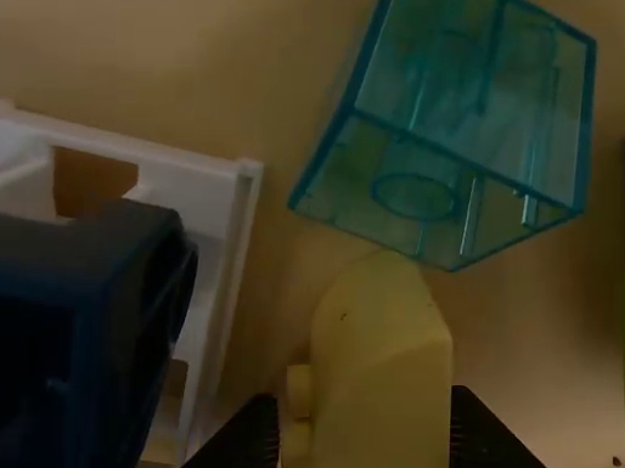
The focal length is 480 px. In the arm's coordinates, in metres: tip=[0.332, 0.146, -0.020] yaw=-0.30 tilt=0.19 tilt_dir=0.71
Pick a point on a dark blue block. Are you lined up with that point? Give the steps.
Dark blue block: at (33, 349)
Where the gripper would land: (363, 416)
Offset right in the picture ≈ -0.032 m
Offset up in the picture ≈ 0.040 m
Picture right, in the arm's axes = (cos(yaw), sin(yaw)) = (cos(-0.30), sin(-0.30)) = (0.955, -0.296)
Picture up, in the arm's axes = (-sin(yaw), cos(yaw)) = (0.296, 0.955)
Move = offset right · picture right + offset up · picture up = -0.032 · (0.955, -0.296) + 0.040 · (0.296, 0.955) = (-0.019, 0.048) m
Target = tip + move = (0.332, 0.146) + (-0.019, 0.048) = (0.313, 0.194) m
Length of the move = √((-0.019)² + 0.048²) = 0.052 m
Lined up (within 0.02 m)? 0.052 ≥ 0.02, so no
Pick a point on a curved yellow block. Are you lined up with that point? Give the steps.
Curved yellow block: at (381, 384)
Where the gripper would land: (363, 416)
Offset right in the picture ≈ 0.000 m
Offset up in the picture ≈ 0.022 m
Picture right, in the arm's axes = (cos(yaw), sin(yaw)) = (cos(-0.30), sin(-0.30)) = (0.955, -0.296)
Picture up, in the arm's axes = (-sin(yaw), cos(yaw)) = (0.296, 0.955)
Move = offset right · picture right + offset up · picture up = 0.000 · (0.955, -0.296) + 0.022 · (0.296, 0.955) = (0.007, 0.021) m
Target = tip + move = (0.332, 0.146) + (0.007, 0.021) = (0.339, 0.167) m
Length of the move = √(0.007² + 0.021²) = 0.022 m
Lined up (within 0.02 m)? 0.022 ≥ 0.02, so no
